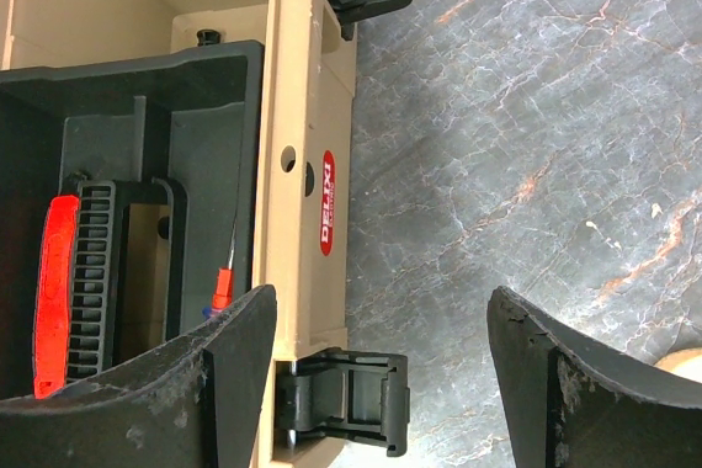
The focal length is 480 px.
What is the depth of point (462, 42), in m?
0.417
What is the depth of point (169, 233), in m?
0.315
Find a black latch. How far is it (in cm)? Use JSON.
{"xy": [349, 395], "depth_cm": 28.0}
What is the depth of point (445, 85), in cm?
41.7
